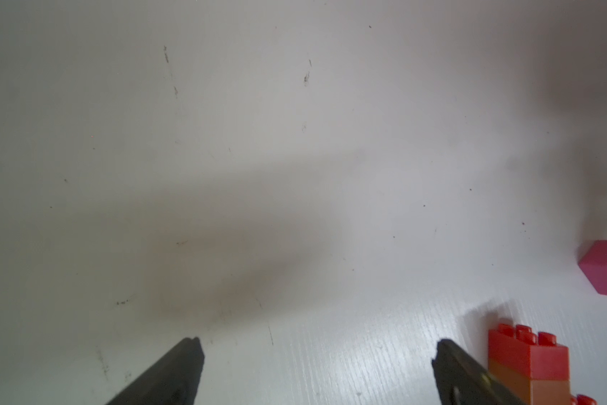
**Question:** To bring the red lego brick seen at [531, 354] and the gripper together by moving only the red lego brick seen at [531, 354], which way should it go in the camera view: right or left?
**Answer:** left

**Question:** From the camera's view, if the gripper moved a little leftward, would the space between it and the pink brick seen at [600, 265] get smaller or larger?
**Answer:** larger

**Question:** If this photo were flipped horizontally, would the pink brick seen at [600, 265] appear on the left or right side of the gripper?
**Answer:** left

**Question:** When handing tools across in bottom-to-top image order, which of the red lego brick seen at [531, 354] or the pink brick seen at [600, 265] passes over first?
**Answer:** the red lego brick

